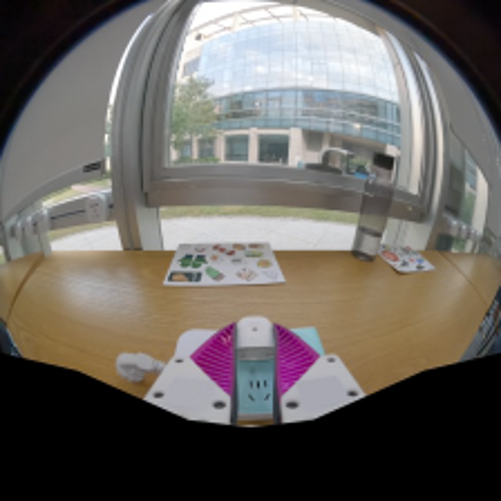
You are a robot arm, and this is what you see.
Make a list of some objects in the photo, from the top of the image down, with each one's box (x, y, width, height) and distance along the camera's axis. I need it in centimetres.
- clear water bottle: [351, 154, 43, 108], 33.6 cm
- white power plug: [85, 195, 25, 29], 36.6 cm
- sticker sheet: [163, 242, 123, 44], 38.4 cm
- sticker sheet: [380, 246, 54, 27], 42.3 cm
- white power plug: [116, 353, 50, 29], 13.6 cm

